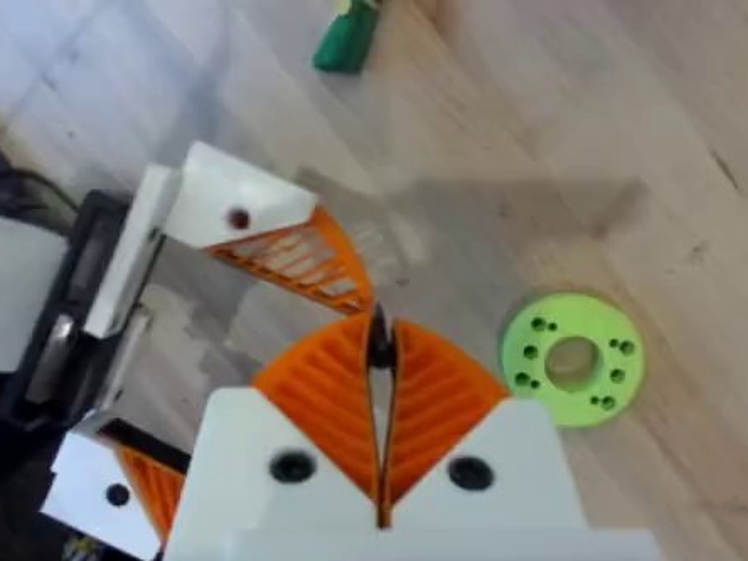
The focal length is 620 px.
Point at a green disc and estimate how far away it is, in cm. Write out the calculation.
Location: (570, 344)
Edges: (515, 317), (632, 398)
Span in the image = √((632 − 515)² + (398 − 317)²) = 142 px
True span ≈ 9.1 cm
Depth = focal length × true span / span in the image = 620 × 9.1 / 142 = 39.7 cm
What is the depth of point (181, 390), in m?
0.453
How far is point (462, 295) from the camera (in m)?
0.420
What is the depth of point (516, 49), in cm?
39.0
